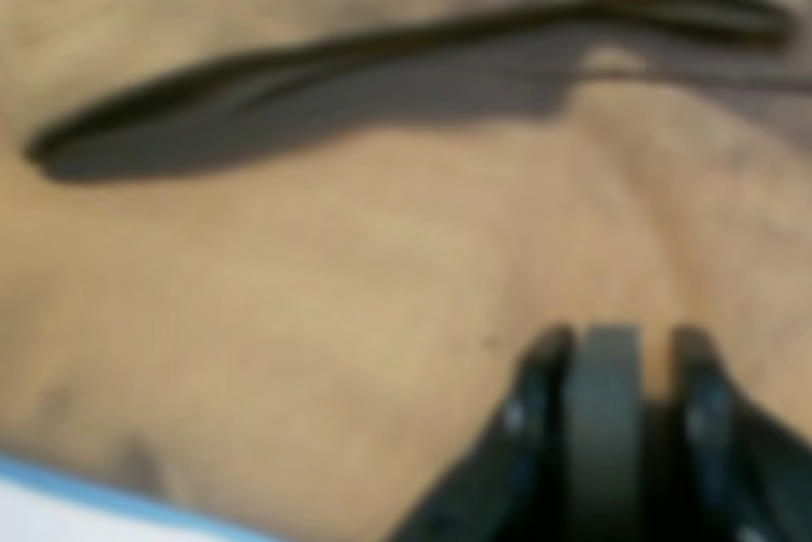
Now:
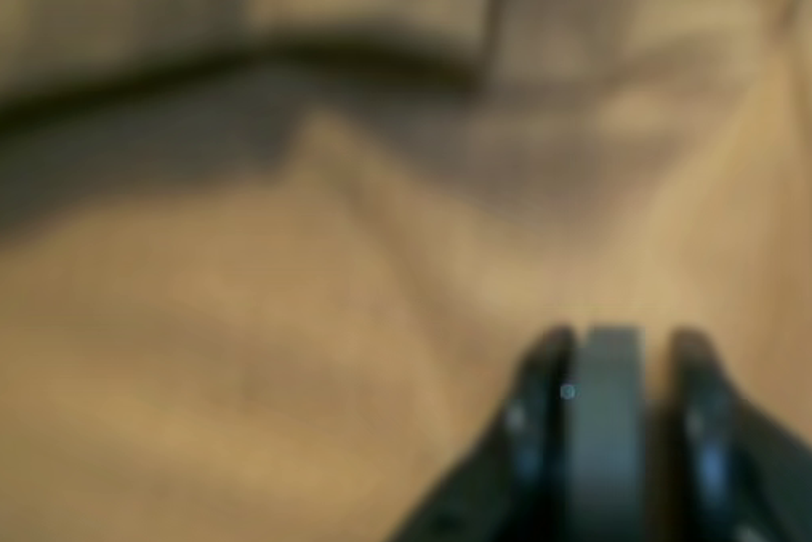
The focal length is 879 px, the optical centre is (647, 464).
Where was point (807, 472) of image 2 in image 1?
on the gripper
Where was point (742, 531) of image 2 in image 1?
on the gripper
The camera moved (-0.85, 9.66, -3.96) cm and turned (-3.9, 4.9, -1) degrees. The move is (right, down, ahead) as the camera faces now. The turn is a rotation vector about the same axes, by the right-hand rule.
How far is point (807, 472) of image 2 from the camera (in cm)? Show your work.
Same point in image 1: it moves with the camera, so can't triangulate
Estimated depth ≈ 9.0 cm
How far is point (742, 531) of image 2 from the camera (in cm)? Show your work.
Same point in image 1: it moves with the camera, so can't triangulate
Estimated depth ≈ 8.9 cm
